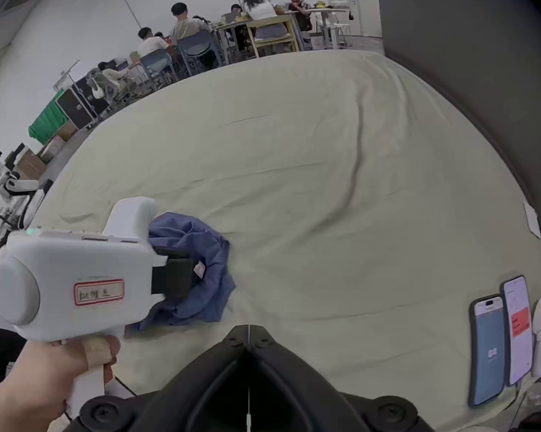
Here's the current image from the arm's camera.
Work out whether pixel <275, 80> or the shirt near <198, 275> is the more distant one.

Pixel <275, 80>.

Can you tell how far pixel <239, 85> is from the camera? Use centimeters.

Somewhere near 71 centimeters.

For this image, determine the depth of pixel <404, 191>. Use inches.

About 12 inches from the camera.

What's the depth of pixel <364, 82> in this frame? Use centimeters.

That's 56 centimeters.

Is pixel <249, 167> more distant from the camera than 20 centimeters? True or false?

true

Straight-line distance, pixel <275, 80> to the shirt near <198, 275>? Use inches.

I'd say 28 inches.

